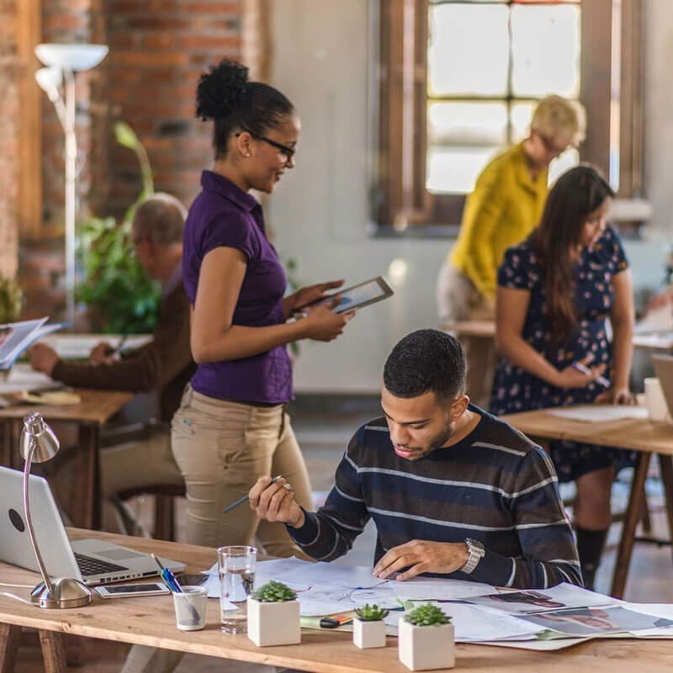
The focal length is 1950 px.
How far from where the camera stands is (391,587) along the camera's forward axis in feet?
9.70

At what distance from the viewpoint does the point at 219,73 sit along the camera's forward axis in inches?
166

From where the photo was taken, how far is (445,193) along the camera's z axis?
11015mm

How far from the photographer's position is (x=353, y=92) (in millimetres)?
10730

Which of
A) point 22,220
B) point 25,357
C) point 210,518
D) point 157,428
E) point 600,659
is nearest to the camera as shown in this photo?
point 600,659

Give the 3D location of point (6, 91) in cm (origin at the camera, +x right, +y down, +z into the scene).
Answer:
(-151, -112, 891)

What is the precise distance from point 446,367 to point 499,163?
5166 mm

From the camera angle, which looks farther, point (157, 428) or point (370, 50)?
point (370, 50)

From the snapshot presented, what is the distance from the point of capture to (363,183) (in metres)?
10.9

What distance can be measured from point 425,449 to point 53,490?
2.75 meters

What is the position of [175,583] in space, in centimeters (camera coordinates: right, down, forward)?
(-24, 37, 291)

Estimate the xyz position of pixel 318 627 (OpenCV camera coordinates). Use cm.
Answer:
(-3, 41, 271)

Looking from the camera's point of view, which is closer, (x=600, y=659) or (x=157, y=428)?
(x=600, y=659)

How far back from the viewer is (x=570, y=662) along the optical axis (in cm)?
253

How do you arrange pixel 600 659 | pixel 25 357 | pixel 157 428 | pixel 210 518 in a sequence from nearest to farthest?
pixel 600 659 → pixel 210 518 → pixel 157 428 → pixel 25 357

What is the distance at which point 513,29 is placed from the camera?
35.1 feet

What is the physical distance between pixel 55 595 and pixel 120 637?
0.68ft

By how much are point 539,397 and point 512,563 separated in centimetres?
277

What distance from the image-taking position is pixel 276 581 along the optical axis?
2.79 m

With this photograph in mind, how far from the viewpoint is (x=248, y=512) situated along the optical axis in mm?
4139

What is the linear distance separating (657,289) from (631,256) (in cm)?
28

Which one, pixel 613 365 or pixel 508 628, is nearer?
pixel 508 628

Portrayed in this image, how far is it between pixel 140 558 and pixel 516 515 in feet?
2.03
